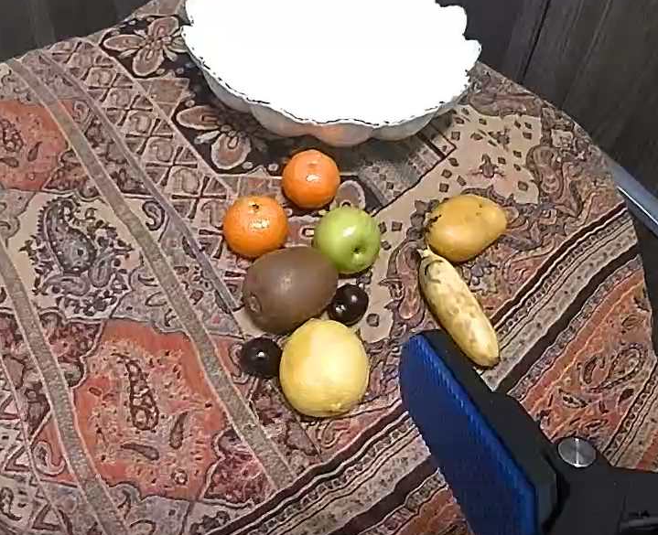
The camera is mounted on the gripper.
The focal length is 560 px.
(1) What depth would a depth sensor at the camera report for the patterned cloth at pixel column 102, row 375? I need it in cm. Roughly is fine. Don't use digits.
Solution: Thirty-five centimetres
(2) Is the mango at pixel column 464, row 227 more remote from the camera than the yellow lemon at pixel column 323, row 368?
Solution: Yes
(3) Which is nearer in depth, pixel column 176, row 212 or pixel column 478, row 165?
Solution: Pixel column 176, row 212
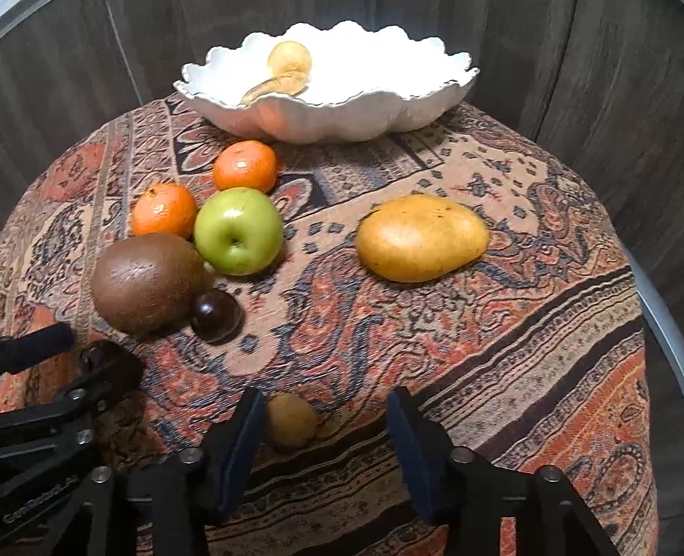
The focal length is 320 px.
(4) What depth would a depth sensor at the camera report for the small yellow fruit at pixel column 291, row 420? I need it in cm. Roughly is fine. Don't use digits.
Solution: Eleven centimetres
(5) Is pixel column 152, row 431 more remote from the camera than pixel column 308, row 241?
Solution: No
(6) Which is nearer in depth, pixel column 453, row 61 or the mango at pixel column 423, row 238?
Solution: The mango at pixel column 423, row 238
